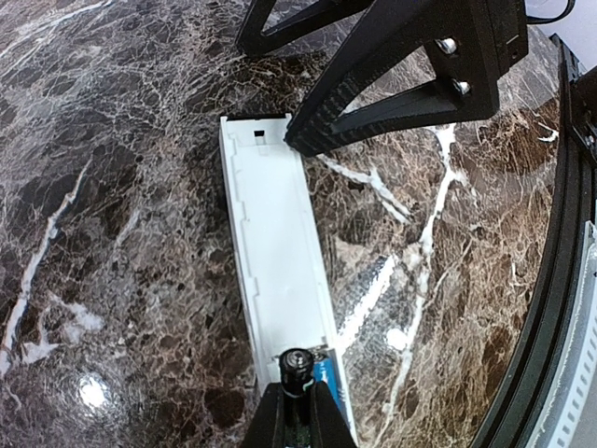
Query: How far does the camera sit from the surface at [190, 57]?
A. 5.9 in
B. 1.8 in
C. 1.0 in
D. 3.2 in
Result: A.
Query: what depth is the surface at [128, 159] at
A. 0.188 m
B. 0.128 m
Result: B.
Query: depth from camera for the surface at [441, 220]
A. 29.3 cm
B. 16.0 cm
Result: B.
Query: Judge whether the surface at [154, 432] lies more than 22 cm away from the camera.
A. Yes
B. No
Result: B.
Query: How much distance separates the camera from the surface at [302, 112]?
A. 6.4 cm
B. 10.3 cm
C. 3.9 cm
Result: B.
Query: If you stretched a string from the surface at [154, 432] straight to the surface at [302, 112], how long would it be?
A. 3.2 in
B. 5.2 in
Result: B.
